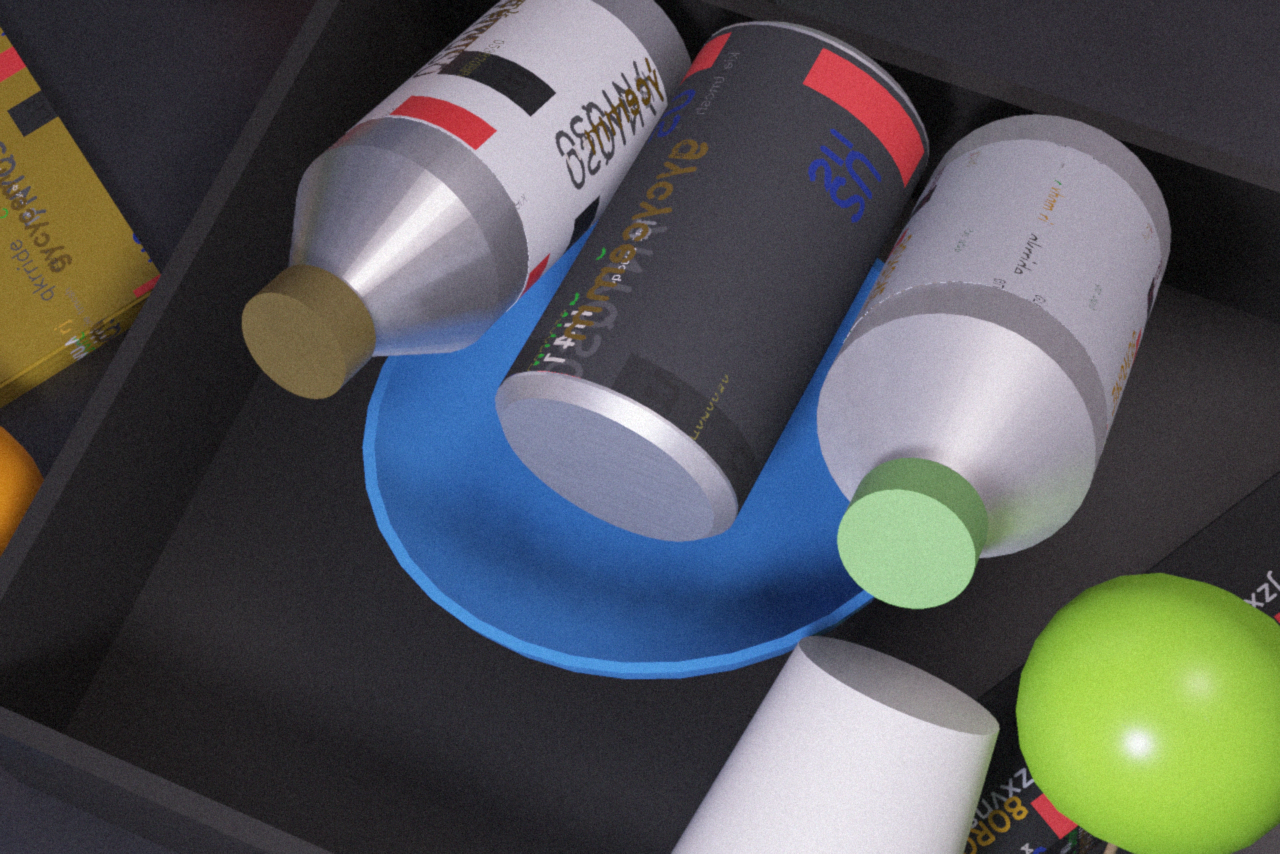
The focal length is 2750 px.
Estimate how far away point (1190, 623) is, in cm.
62.0
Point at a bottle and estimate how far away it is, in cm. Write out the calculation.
Location: (991, 354)
Edges: (865, 302), (1111, 425)
Span in pixels = √((1111 - 865)² + (425 - 302)²) = 275 px
Actual span ≈ 6.2 cm
Depth = focal length · actual span / span in pixels = 2750 · 6.2 / 275 = 62.0 cm
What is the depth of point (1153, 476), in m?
0.747
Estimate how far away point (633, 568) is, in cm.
71.4
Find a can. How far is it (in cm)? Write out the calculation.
Location: (714, 281)
Edges: (583, 509), (858, 50)
Span in pixels = √((858 - 583)² + (509 - 50)²) = 535 px
Actual span ≈ 13.4 cm
Depth = focal length · actual span / span in pixels = 2750 · 13.4 / 535 = 68.9 cm
